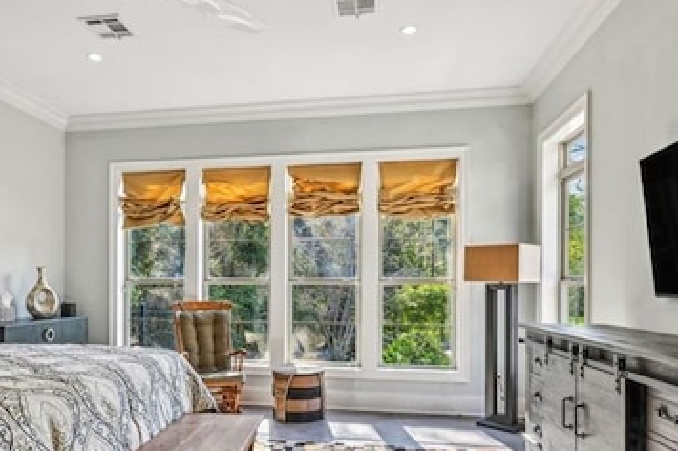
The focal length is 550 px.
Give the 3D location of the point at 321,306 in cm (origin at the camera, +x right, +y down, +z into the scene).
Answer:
(-18, 80, 525)

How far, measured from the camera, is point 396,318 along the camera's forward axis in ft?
17.0

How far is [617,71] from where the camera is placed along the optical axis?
339 centimetres

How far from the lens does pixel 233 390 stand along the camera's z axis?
4339mm

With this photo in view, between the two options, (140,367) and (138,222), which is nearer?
(140,367)

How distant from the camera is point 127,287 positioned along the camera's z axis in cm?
546

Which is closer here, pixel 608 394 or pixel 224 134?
pixel 608 394

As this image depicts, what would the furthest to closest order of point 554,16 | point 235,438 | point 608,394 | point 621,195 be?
1. point 554,16
2. point 621,195
3. point 235,438
4. point 608,394

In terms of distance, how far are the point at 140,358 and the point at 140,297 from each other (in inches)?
107

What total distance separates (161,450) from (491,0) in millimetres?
3155

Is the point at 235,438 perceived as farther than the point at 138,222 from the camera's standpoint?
No

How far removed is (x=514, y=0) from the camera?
362 centimetres

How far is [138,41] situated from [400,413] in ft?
12.1

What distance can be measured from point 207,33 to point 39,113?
2.36 metres

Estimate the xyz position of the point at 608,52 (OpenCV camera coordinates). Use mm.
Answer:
(1537, -975, 3540)

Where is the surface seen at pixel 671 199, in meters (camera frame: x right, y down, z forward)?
(1.37, -0.09, 2.51)

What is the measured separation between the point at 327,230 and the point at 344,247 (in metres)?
0.24

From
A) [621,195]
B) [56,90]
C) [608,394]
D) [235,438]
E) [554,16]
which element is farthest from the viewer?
[56,90]

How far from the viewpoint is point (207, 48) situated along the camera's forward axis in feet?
13.3

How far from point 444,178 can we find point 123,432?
3703mm

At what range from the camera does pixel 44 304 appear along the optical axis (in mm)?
4599

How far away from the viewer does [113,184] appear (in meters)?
5.50

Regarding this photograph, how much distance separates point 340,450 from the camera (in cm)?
370
